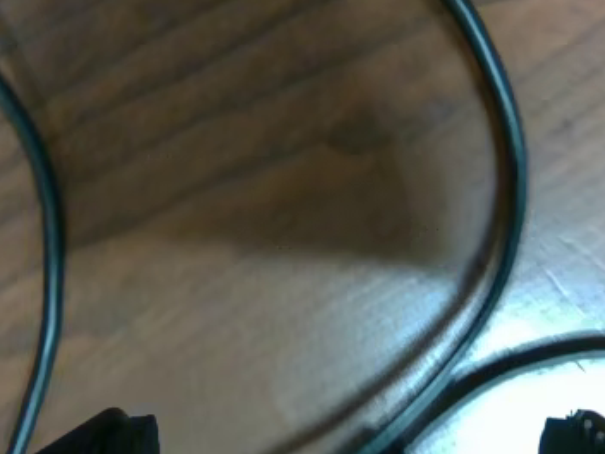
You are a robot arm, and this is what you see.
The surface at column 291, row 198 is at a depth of 5 in.
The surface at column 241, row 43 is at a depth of 5 in.
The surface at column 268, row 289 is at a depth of 6 in.
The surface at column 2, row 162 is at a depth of 6 in.
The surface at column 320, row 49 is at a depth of 5 in.
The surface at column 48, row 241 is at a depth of 6 in.
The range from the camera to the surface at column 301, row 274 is 5 in.
